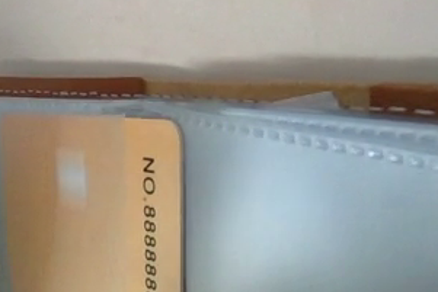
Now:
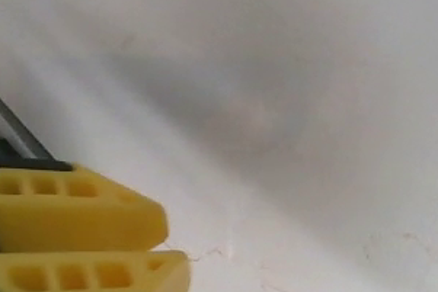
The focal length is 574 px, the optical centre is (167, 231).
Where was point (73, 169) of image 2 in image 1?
moved
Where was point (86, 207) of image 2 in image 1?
moved
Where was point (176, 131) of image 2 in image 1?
out of view
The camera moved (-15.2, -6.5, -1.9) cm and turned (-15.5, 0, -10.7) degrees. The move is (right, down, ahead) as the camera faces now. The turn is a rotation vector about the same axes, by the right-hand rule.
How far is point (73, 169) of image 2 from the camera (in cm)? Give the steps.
In image 1: it moved, so can't triangulate
Estimated depth ≈ 19.7 cm
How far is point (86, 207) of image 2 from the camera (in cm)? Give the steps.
In image 1: it moved, so can't triangulate
Estimated depth ≈ 18.4 cm
